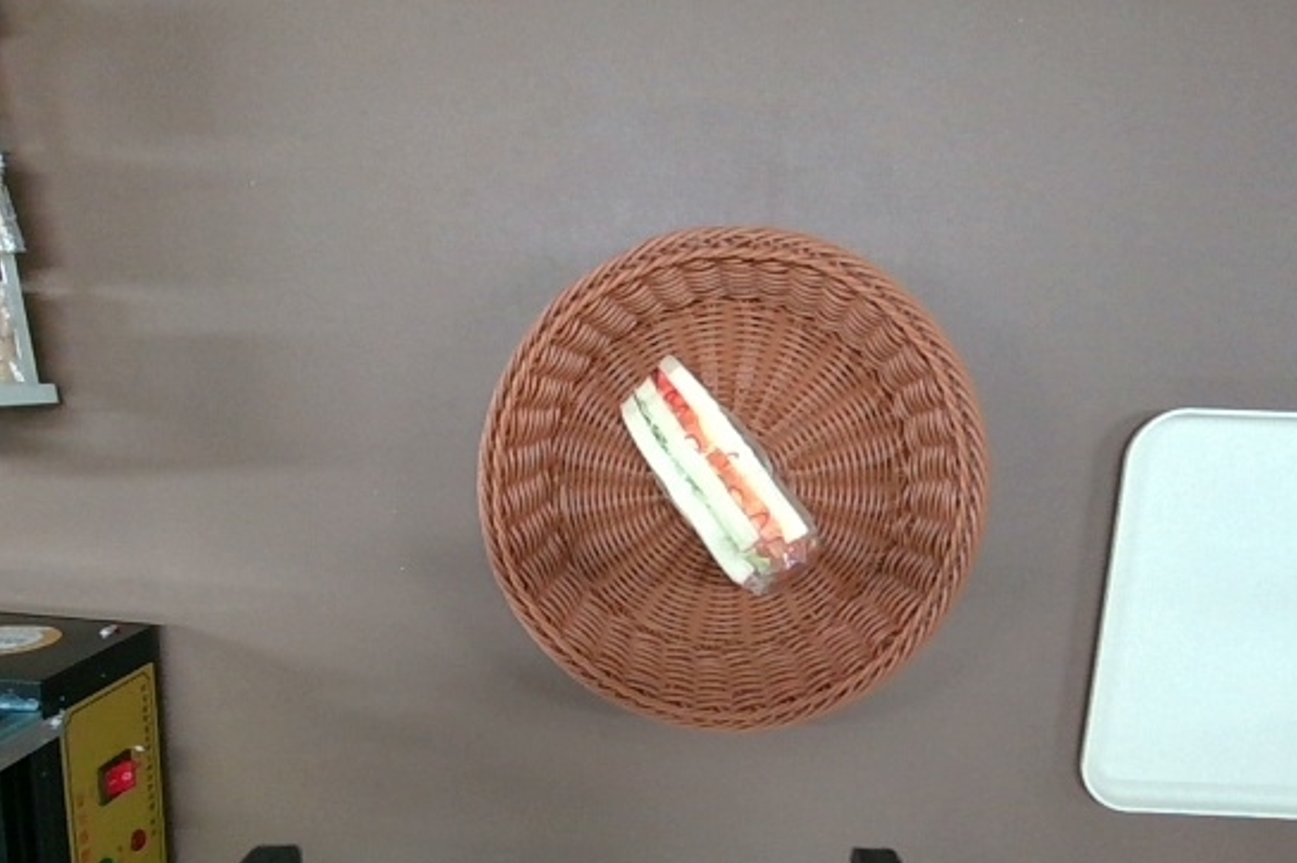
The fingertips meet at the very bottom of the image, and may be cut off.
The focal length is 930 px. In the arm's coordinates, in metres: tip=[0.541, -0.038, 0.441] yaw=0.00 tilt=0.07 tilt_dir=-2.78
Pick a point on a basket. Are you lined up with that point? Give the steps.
Basket: at (833, 368)
Where the gripper would land: (675, 519)
Offset right in the picture: about 0.096 m
Offset up in the picture: about 0.091 m
Picture right, in the arm's axes = (cos(yaw), sin(yaw)) = (cos(0.00), sin(0.00)) = (1.000, 0.000)
Picture up, in the arm's axes = (-sin(yaw), cos(yaw)) = (0.000, 1.000)
Move = offset right * picture right + offset up * picture up = 0.096 * (1.000, 0.000) + 0.091 * (0.000, 1.000) = (0.096, 0.091) m
Goal = tip + move = (0.541, -0.038) + (0.096, 0.091) = (0.637, 0.053) m
Distance to move = sqrt(0.096^2 + 0.091^2) = 0.132 m
Lined up (within 0.02 m)? 0.132 >= 0.02, so no
